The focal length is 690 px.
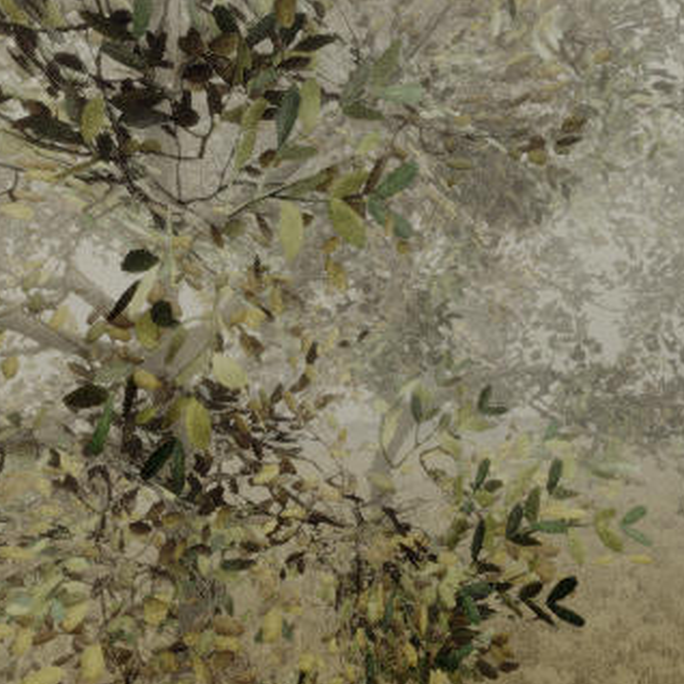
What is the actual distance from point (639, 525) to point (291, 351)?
25.0 feet

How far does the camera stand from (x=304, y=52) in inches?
76.9

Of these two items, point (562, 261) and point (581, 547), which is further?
point (562, 261)

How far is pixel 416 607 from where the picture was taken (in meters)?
3.01

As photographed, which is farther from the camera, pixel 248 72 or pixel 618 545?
pixel 618 545

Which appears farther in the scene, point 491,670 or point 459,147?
point 459,147

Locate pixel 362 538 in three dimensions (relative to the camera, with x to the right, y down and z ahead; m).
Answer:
(0.14, 1.07, 3.87)

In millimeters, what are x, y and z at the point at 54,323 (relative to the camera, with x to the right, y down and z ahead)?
(-880, -68, 2278)

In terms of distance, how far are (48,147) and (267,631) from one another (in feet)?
8.01

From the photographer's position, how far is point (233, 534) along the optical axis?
4.40 metres

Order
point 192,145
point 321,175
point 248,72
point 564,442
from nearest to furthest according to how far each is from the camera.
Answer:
point 321,175
point 248,72
point 564,442
point 192,145

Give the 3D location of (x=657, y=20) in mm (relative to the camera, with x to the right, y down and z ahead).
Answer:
(3382, -3447, 6825)

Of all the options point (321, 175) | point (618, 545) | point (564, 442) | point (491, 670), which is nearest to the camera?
point (321, 175)

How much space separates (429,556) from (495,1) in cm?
292

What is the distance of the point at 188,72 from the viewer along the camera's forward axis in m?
2.12

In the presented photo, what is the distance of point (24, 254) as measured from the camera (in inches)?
397

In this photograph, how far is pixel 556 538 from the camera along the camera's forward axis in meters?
12.5

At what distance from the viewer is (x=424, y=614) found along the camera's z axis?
2.91m

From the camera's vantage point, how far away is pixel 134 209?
11.7ft

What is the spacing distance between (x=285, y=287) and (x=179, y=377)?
17.7 inches

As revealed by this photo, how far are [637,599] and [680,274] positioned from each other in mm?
5718

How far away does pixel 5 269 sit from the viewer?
8.42m
